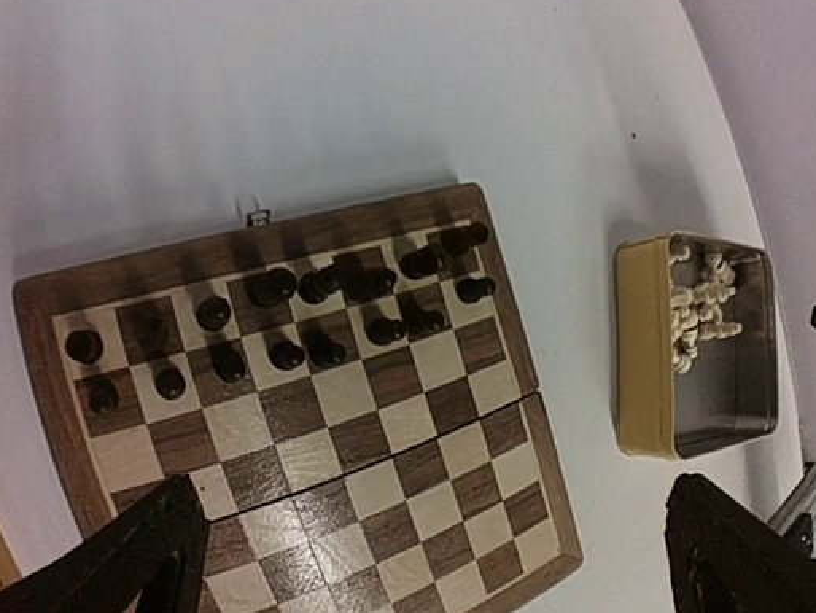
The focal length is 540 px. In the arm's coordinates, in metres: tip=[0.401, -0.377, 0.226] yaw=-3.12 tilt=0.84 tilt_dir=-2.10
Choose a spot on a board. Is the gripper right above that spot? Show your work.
Board: at (261, 440)
Where the gripper would land: (248, 419)
Error right in the picture: about 0.008 m
Error up in the picture: about -0.011 m
Picture right, in the arm's axes = (cos(yaw), sin(yaw)) = (cos(-3.12), sin(-3.12)) = (-1.000, -0.022)
Picture up, in the arm's axes = (-sin(yaw), cos(yaw)) = (0.022, -1.000)
Move = error right * picture right + error up * picture up = 0.008 * (-1.000, -0.022) + (-0.011) * (0.022, -1.000) = (-0.008, 0.011) m
Goal = tip + move = (0.401, -0.377) + (-0.008, 0.011) = (0.393, -0.366) m
Length of the move = sqrt((-0.008)^2 + 0.011^2) = 0.014 m
Lined up (within 0.02 m)? 0.014 < 0.02, so yes
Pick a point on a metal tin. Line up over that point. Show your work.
Metal tin: at (668, 419)
Where the gripper would land: (248, 419)
Error right in the picture: about 0.287 m
Error up in the picture: about -0.014 m
Picture right, in the arm's axes = (cos(yaw), sin(yaw)) = (cos(-3.12), sin(-3.12)) = (-1.000, -0.022)
Picture up, in the arm's axes = (-sin(yaw), cos(yaw)) = (0.022, -1.000)
Move = error right * picture right + error up * picture up = 0.287 * (-1.000, -0.022) + (-0.014) * (0.022, -1.000) = (-0.287, 0.008) m
Goal = tip + move = (0.401, -0.377) + (-0.287, 0.008) = (0.114, -0.369) m
Length of the move = sqrt((-0.287)^2 + 0.008^2) = 0.287 m
Lined up before moving (within 0.02 m)? 0.287 >= 0.02, so no
